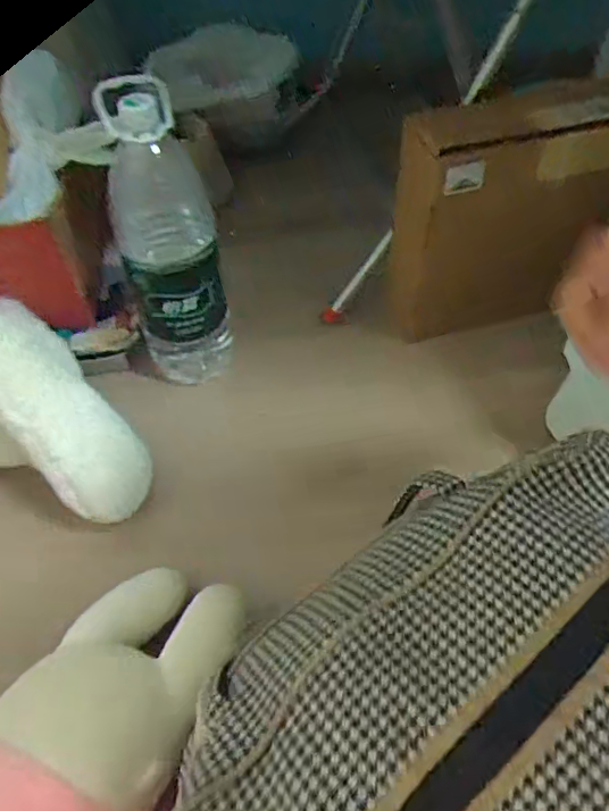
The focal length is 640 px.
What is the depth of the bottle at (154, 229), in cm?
67.3
